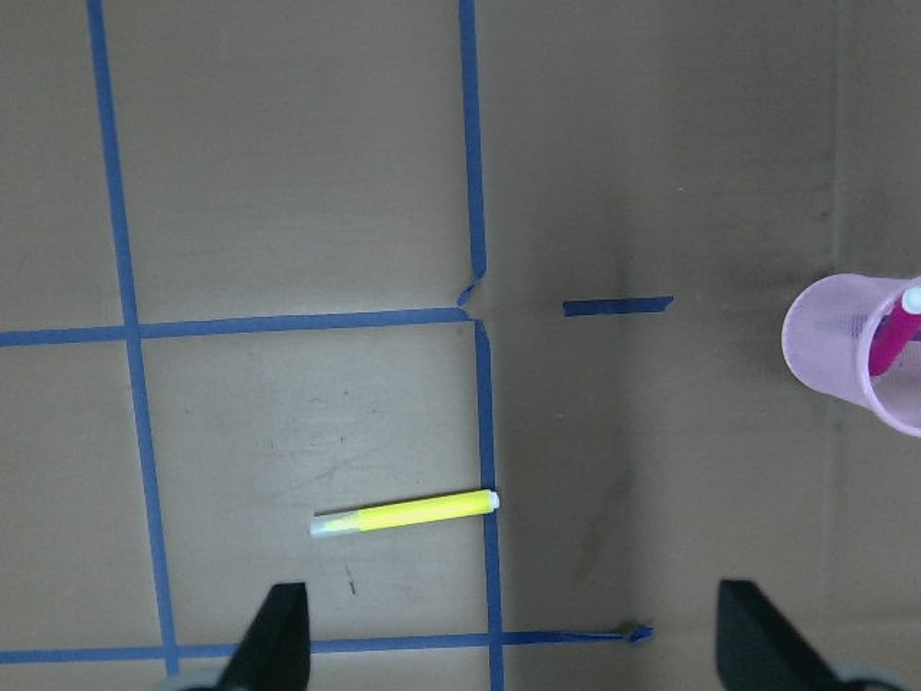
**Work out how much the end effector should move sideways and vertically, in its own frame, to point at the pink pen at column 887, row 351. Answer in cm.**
23.5 to the right; 3.1 up

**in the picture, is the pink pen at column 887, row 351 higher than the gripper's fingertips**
yes

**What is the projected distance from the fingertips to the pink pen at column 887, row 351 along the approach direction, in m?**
0.231

